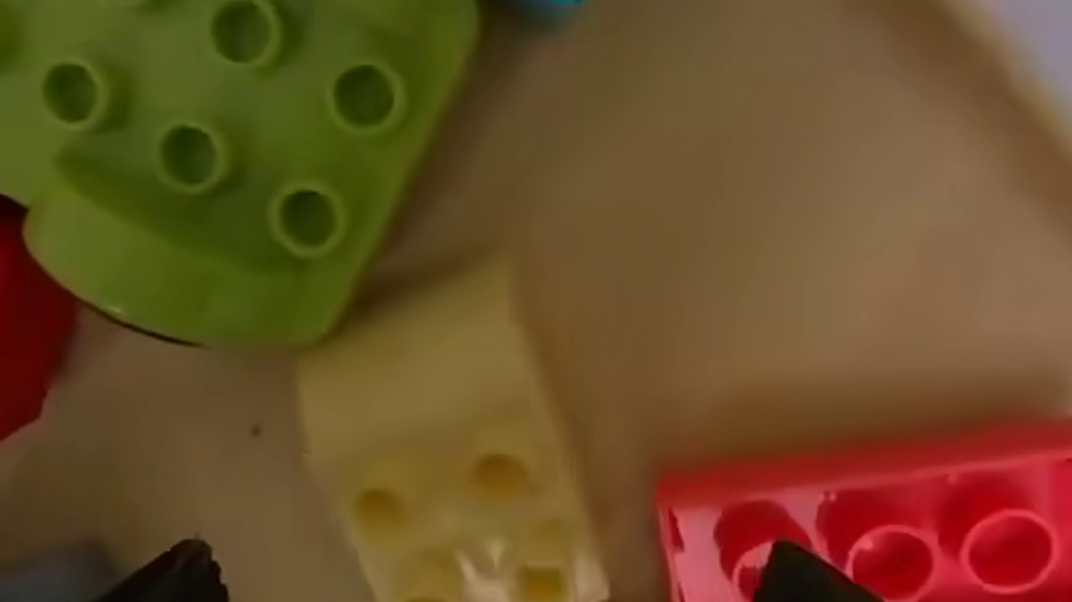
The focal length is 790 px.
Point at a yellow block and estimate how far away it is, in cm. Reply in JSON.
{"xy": [454, 465], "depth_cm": 10.9}
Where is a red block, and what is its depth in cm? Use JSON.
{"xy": [890, 546], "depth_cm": 11.1}
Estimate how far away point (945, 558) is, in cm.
11.0
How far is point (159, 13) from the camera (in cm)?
9.3
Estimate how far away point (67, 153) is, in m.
0.098
